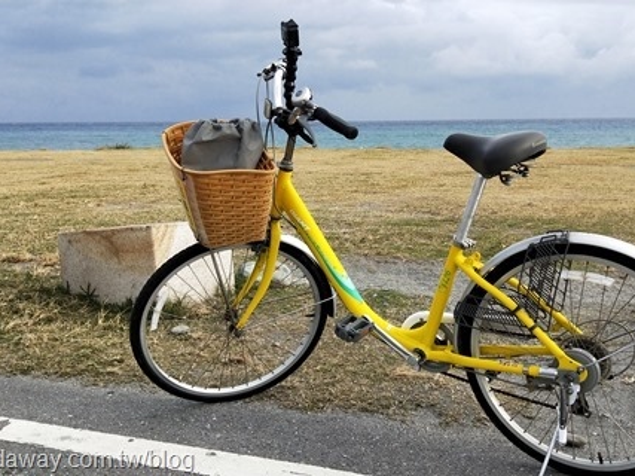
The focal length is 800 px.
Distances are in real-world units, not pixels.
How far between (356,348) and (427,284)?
1.48 m

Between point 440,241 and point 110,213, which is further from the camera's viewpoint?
point 110,213

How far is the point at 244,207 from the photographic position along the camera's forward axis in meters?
3.00

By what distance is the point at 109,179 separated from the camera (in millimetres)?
14456

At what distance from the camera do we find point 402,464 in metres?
2.93

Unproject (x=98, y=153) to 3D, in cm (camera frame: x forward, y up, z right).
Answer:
(2451, 254, -660)

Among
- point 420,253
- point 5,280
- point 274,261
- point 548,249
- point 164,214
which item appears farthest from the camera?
point 164,214

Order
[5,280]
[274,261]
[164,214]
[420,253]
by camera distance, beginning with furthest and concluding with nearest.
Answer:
[164,214], [420,253], [5,280], [274,261]

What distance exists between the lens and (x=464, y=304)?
2.97m

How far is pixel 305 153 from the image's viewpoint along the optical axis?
22.8 m

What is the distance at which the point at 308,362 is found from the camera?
3.99 m

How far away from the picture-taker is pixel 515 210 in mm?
9157

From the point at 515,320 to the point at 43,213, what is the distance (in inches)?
293

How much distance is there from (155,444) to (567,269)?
66.5 inches

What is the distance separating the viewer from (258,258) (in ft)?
11.3

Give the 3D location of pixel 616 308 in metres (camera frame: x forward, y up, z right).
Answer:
(3.99, -0.35, 1.50)

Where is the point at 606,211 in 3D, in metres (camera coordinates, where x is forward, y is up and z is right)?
(8.86, 0.29, 3.22)

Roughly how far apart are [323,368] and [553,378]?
4.39 ft

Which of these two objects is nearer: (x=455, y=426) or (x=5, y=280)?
(x=455, y=426)

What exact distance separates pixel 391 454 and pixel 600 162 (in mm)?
16026

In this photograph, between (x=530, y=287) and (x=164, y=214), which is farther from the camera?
(x=164, y=214)

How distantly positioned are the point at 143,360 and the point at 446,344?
1314 millimetres

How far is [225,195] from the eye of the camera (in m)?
2.95
